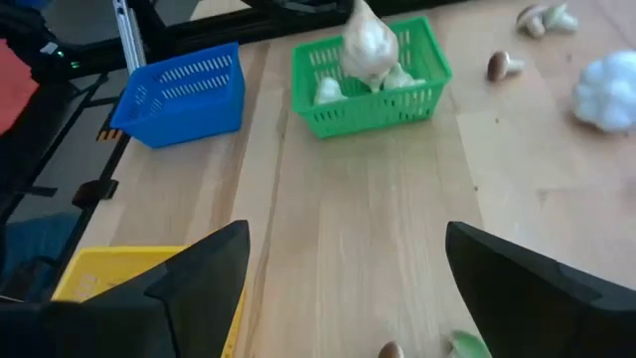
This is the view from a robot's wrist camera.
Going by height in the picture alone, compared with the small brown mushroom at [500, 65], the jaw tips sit lower.
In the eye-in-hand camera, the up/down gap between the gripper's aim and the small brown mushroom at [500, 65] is 5.1cm up.
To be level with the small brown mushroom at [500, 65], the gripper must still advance 26.2cm.
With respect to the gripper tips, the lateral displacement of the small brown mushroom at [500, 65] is 18.0cm right.
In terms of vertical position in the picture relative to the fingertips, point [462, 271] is further down.
